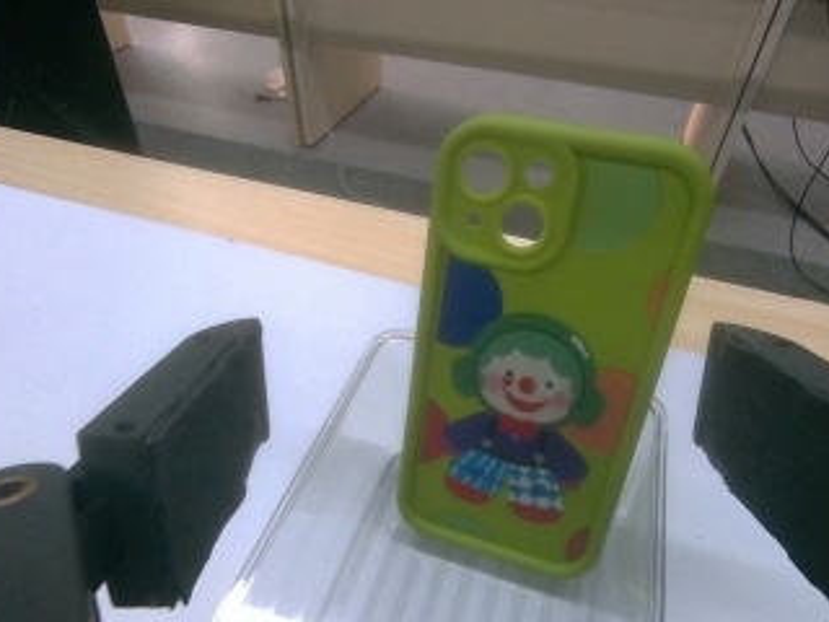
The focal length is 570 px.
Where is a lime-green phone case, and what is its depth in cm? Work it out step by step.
Pixel: (555, 343)
Edges: (419, 305), (659, 371)
Size in pixels = √((659 - 419)² + (371 - 305)²) = 249 px
Actual size ≈ 7.6 cm
Distance from the camera = focal length × actual size / size in pixels = 570 × 7.6 / 249 = 17.4 cm
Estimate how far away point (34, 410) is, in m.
0.262
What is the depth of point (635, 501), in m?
0.239
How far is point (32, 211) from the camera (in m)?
0.380
